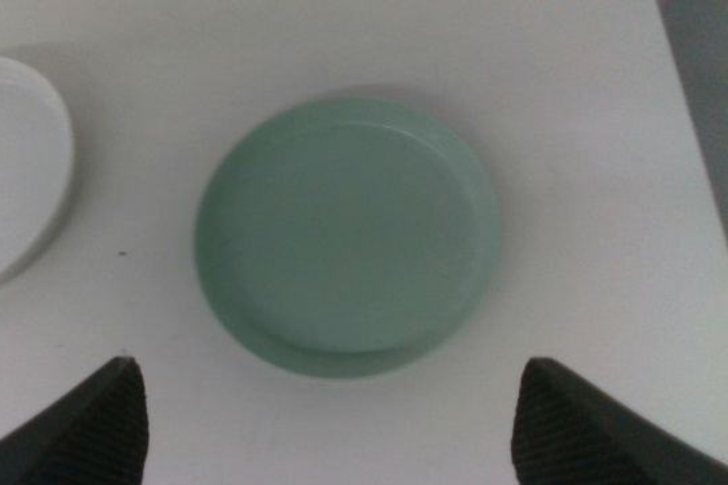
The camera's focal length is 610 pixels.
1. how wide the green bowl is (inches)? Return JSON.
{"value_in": 7.4}
